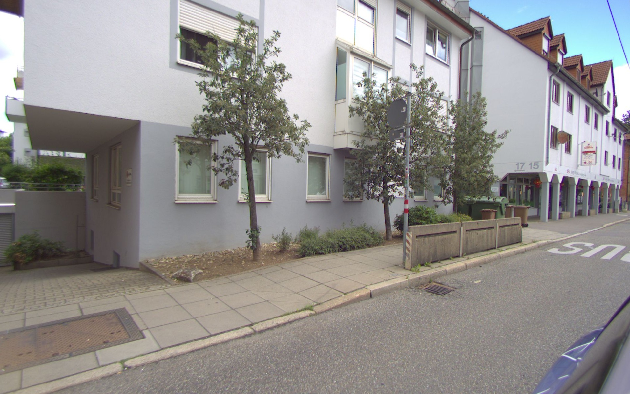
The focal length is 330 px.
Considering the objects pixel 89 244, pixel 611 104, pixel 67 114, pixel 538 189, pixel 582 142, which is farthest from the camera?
pixel 611 104

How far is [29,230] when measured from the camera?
12.8 meters

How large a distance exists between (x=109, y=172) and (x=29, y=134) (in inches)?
81.4

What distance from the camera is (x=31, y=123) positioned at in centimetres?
717

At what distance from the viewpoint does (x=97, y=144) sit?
1098 cm

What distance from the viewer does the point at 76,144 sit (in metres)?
11.1

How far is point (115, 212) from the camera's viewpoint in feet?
28.3

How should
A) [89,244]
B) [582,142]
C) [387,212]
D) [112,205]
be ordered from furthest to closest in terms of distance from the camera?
[582,142]
[89,244]
[387,212]
[112,205]

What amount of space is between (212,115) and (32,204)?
457 inches

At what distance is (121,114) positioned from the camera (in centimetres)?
627

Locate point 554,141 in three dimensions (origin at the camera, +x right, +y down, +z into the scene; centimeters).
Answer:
(1529, -312, 2041)

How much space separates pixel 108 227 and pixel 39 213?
243 inches

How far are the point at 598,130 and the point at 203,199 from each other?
113ft

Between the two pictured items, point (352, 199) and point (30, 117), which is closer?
point (30, 117)

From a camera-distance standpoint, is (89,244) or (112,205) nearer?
(112,205)

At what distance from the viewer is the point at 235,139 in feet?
23.3

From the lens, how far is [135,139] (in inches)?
272

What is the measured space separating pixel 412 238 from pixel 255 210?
3146 millimetres

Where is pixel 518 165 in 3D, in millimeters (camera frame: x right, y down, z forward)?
(13052, -1671, 20451)

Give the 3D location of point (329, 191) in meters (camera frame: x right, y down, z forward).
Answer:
(0.57, -0.04, 9.90)

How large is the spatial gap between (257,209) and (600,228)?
18.8 meters

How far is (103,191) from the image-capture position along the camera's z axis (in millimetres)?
10251

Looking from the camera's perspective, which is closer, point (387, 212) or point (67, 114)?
point (67, 114)
